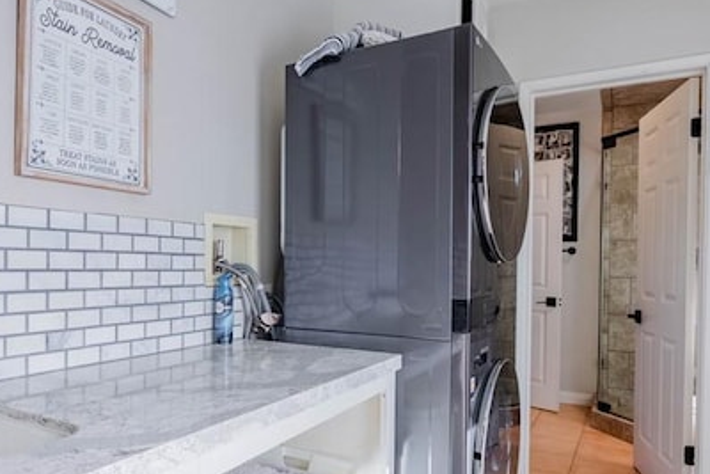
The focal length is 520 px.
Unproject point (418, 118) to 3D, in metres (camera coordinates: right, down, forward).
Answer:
(0.18, -0.34, 1.57)

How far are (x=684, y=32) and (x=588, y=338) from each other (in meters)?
2.79

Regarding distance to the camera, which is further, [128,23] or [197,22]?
[197,22]

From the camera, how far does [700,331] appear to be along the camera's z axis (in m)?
2.36

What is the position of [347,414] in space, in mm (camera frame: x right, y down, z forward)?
(-26, 524, 1501)

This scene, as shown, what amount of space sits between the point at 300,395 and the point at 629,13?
244 centimetres

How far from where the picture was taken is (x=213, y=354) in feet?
4.91

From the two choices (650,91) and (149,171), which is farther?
(650,91)

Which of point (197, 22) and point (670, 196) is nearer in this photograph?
point (197, 22)

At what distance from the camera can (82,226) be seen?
4.22 ft

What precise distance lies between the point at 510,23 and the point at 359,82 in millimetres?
1468

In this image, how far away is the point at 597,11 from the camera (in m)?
2.60

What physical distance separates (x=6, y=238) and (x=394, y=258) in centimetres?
101

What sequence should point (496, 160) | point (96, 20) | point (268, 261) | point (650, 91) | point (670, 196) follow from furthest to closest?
point (650, 91), point (670, 196), point (268, 261), point (496, 160), point (96, 20)

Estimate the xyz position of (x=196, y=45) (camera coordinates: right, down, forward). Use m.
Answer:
(-0.52, -0.61, 1.70)

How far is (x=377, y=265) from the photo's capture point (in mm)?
1612

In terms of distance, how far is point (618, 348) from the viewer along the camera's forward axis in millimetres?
4123

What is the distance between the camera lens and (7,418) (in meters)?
0.87

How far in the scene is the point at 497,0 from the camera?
2753 millimetres

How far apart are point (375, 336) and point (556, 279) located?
10.8 ft

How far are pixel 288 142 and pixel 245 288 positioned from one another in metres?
0.53

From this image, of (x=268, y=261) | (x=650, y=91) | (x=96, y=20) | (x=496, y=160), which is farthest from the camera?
(x=650, y=91)

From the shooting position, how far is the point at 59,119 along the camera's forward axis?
4.10 ft
